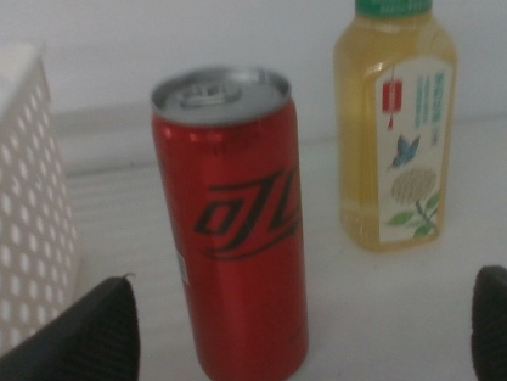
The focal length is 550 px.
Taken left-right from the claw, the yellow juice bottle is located 5.9 centimetres to the right.
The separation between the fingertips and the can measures 10.6 centimetres.
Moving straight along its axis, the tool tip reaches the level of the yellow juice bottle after 19.4 centimetres.
